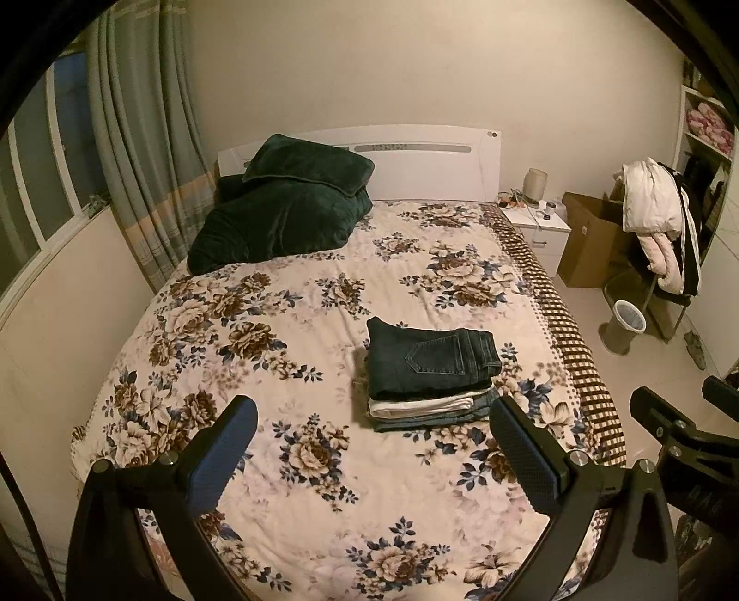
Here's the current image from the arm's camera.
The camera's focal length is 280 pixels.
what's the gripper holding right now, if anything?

nothing, it's empty

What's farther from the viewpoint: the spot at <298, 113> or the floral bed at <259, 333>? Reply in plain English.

Of the spot at <298, 113> and the floral bed at <259, 333>, the camera is farther from the spot at <298, 113>.

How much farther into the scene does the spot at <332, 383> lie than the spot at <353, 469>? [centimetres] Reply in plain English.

Along the depth axis, the spot at <332, 383> lies beyond the spot at <353, 469> by 16.8 cm.

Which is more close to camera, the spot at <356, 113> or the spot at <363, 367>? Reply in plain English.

Between the spot at <363, 367> and the spot at <356, 113>, the nearer to the camera turns out to be the spot at <363, 367>.

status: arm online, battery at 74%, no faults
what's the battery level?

74%

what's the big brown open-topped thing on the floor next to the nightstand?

a cardboard box

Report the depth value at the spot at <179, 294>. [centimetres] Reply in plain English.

The spot at <179, 294> appears at a camera distance of 102.0 cm.

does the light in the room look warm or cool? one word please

warm

